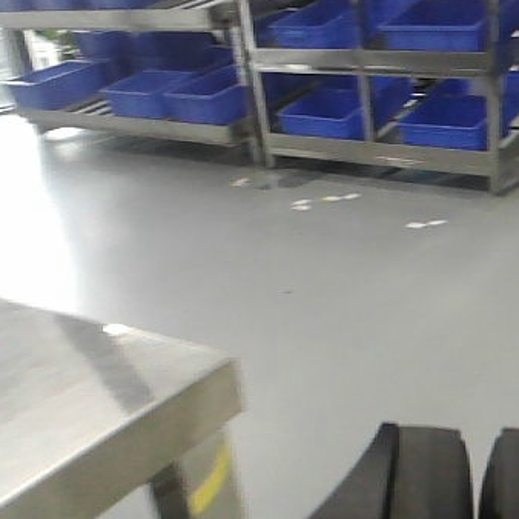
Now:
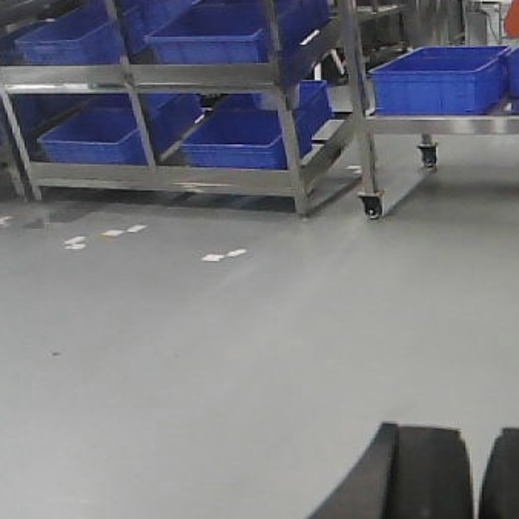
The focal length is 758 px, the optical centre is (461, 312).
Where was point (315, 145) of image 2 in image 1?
[512, 130]
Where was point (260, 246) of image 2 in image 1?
[456, 218]
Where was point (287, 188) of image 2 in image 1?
[485, 168]
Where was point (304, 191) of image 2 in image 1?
[500, 172]
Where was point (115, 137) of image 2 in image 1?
[342, 114]
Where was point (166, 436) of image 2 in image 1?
[373, 364]
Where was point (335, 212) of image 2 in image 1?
out of view
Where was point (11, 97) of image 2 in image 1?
[261, 75]
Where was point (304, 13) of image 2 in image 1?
out of view
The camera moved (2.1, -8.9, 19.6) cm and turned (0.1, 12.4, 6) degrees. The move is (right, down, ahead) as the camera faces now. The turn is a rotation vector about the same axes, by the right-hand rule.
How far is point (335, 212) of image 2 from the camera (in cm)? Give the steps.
Same point in image 1: out of view, so can't triangulate
Depth by eye ≈ 291.1 cm
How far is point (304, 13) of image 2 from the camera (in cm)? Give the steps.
Same point in image 1: out of view, so can't triangulate
Depth by eye ≈ 299.5 cm
